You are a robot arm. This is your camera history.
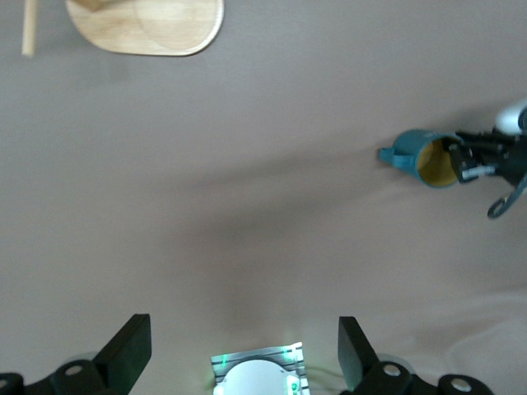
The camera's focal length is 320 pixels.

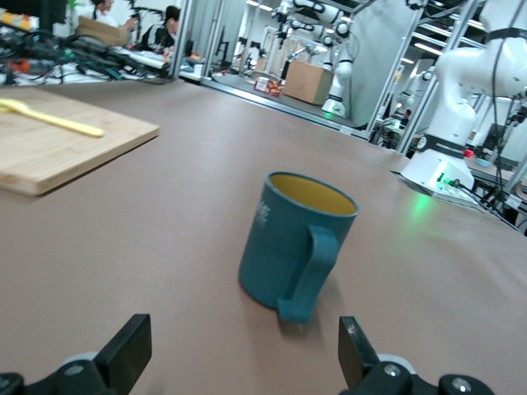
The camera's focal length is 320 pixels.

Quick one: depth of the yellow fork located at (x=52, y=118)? approx. 443 millimetres
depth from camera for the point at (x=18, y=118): approx. 415 millimetres
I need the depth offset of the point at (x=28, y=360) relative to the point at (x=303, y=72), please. approx. -2763 millimetres
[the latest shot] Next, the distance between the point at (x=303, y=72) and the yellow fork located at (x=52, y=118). approx. 2782 millimetres
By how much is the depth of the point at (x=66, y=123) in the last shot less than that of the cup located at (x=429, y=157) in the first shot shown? 79 millimetres
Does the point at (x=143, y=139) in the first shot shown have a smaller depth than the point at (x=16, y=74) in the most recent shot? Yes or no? yes
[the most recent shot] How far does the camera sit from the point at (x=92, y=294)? approx. 216 millimetres
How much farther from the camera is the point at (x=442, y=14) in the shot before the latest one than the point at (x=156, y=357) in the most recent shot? 291 millimetres
